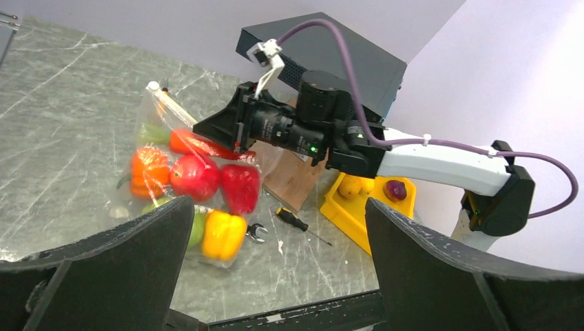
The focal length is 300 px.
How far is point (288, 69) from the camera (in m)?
0.510
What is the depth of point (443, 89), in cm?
100.9
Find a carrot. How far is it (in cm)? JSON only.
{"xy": [185, 144], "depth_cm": 48.1}
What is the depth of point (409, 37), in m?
1.031
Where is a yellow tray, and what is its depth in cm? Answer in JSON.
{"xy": [343, 212], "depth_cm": 72.0}
